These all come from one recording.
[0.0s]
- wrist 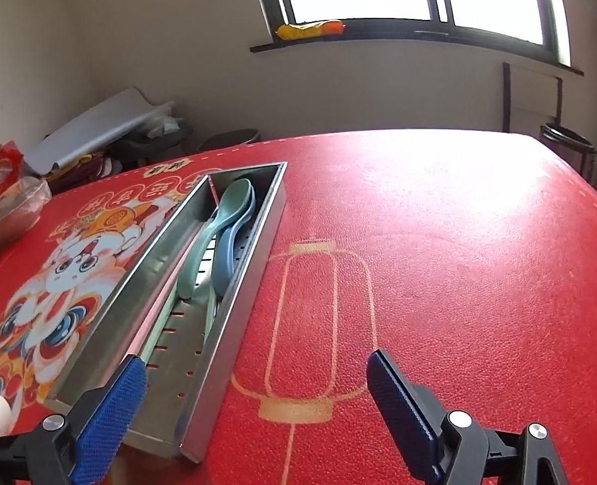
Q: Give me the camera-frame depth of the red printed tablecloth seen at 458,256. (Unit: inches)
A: 8.8
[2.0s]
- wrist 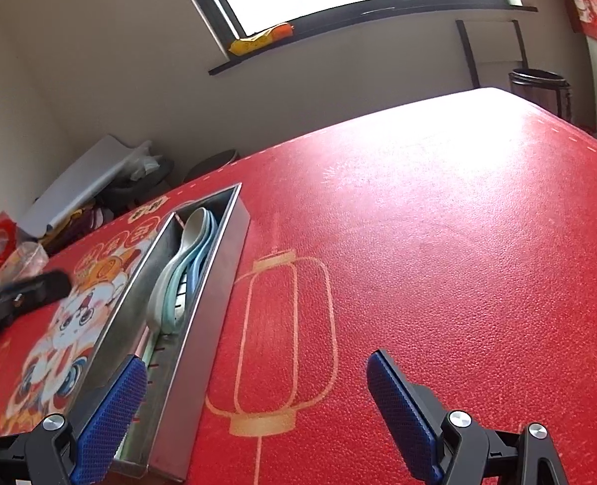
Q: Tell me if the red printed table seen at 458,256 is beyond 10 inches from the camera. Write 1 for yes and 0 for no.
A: 0
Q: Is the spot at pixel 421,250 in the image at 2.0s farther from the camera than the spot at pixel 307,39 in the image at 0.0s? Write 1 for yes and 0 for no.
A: 0
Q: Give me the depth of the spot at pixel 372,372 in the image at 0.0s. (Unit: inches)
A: 4.1
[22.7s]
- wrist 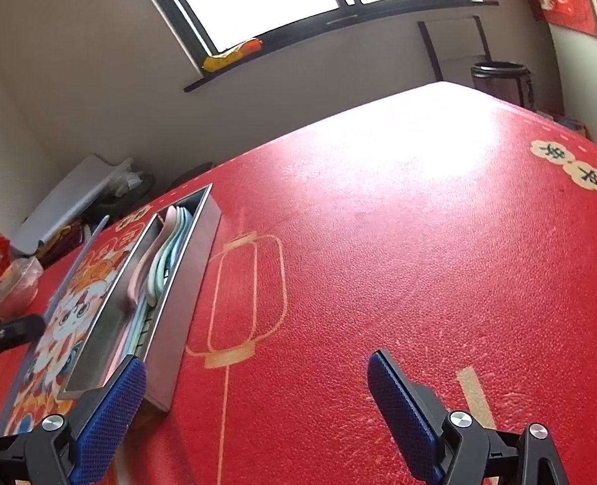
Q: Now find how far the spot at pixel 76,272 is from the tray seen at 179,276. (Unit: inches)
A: 16.6
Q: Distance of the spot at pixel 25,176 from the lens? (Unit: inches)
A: 37.2
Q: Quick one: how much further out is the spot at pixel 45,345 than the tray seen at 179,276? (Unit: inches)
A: 3.1
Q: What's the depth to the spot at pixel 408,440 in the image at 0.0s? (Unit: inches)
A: 2.9
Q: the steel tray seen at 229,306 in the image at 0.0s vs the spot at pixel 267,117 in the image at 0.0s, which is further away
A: spot at pixel 267,117 in the image at 0.0s
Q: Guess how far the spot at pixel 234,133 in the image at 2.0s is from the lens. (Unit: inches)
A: 46.9
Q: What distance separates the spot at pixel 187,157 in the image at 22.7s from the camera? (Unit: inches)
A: 49.3
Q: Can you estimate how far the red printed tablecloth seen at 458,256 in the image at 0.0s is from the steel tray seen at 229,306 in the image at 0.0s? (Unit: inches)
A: 7.1
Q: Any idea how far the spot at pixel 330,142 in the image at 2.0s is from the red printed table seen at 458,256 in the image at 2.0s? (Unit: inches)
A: 11.8
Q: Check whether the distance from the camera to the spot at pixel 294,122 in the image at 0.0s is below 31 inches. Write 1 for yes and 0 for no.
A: 0
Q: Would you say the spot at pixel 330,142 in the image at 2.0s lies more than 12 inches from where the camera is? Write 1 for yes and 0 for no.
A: 1
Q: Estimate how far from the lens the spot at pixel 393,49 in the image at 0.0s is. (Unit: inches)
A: 38.6
